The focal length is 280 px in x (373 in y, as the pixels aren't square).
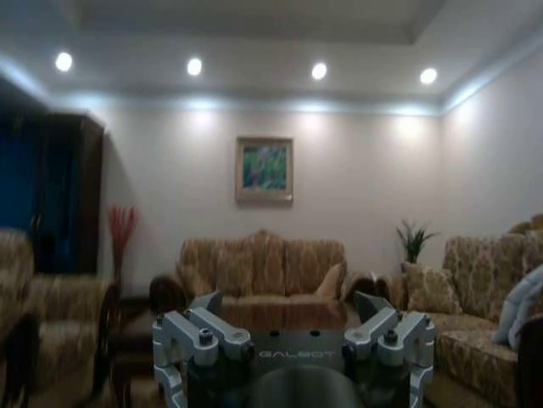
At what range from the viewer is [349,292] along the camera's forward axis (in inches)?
103.16

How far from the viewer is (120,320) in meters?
2.630

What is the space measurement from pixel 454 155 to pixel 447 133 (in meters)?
0.310

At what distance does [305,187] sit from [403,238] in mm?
1395

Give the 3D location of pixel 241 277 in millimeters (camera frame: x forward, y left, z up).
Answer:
(3157, 377, -597)

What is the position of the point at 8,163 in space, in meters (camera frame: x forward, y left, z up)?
(3.228, 3.153, 0.399)

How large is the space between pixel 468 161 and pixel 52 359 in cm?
428.4

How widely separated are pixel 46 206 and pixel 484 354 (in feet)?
13.948

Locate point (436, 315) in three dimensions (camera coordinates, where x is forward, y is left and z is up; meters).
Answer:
(2.068, -1.243, -0.614)

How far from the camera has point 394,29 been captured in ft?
9.692

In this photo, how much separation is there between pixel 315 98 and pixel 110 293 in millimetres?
3058

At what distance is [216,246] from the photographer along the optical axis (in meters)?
3.339

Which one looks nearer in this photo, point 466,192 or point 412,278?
point 412,278

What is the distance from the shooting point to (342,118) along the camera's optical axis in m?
3.884

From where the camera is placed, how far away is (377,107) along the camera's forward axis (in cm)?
393.6

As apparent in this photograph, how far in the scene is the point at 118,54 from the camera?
10.345 ft

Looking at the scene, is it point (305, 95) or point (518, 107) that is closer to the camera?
point (518, 107)

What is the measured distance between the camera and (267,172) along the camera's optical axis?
3754 mm

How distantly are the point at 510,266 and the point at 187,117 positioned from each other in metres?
3.635

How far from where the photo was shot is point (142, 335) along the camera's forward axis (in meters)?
1.564

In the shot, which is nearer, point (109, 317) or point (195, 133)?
point (109, 317)
